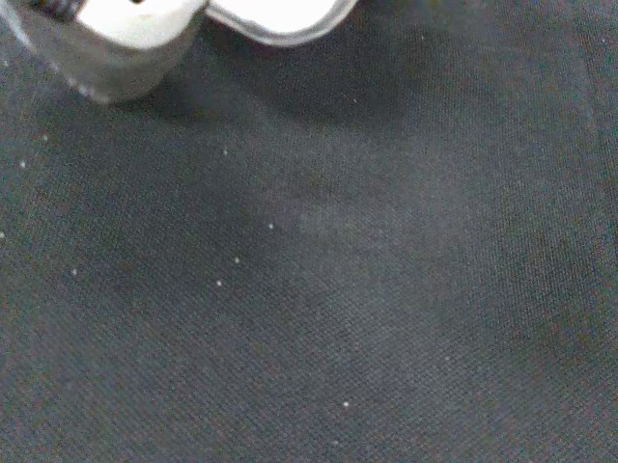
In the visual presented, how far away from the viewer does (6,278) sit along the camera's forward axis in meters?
0.100

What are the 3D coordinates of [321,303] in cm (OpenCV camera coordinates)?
(0.2, 1.3, 10.9)

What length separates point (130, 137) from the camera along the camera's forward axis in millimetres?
118

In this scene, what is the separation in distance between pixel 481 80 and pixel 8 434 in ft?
0.403

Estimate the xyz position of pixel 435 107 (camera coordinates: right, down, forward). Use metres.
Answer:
(0.029, -0.029, 0.137)

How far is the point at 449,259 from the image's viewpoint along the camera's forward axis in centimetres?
11.8

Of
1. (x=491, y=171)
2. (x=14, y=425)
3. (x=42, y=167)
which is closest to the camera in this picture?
(x=14, y=425)

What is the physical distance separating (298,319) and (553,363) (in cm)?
4.9

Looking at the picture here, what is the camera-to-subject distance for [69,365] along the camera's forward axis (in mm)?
96

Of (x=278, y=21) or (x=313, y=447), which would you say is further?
(x=278, y=21)

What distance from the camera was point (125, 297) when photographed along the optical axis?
102mm

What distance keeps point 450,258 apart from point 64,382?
7.4cm

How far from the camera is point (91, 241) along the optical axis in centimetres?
10.6

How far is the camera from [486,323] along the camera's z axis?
0.113 m

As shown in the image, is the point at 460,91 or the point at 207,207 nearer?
the point at 207,207

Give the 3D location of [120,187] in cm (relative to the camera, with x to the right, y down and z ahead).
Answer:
(-3.6, -0.9, 11.2)

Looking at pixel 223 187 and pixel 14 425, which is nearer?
pixel 14 425

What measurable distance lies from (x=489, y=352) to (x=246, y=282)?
0.154ft

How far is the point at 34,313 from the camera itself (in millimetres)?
98

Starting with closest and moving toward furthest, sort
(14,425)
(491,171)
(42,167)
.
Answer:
(14,425)
(42,167)
(491,171)

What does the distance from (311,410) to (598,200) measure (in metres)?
0.082

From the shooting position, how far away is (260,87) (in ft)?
0.428
